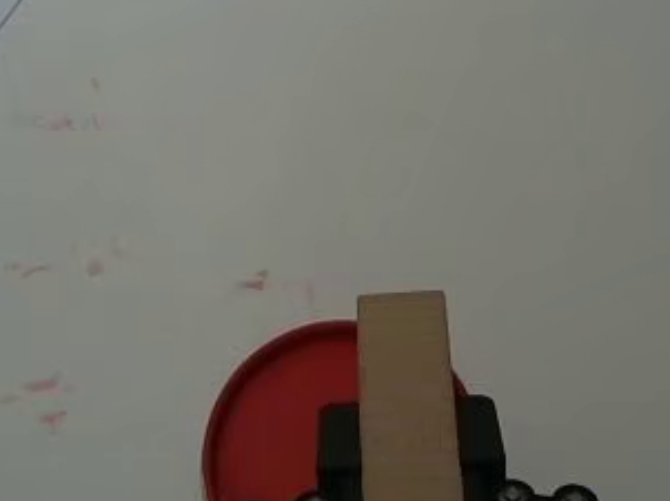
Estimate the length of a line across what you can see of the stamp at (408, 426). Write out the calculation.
Real size ≈ 1.8 cm
Edge pixels: (359, 429), (457, 424)
Size in pixels = √((457 − 359)² + (429 − 424)²) = 98 px
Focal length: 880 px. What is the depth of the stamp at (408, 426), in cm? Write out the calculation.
Distance from the camera = focal length × real size / size in pixels = 880 × 1.8 / 98 = 16.2 cm
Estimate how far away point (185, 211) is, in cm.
24.8
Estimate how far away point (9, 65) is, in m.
0.27
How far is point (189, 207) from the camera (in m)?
0.25
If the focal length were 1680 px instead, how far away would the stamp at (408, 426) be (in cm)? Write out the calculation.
Distance from the camera = focal length × real size / size in pixels = 1680 × 1.8 / 98 = 30.9 cm
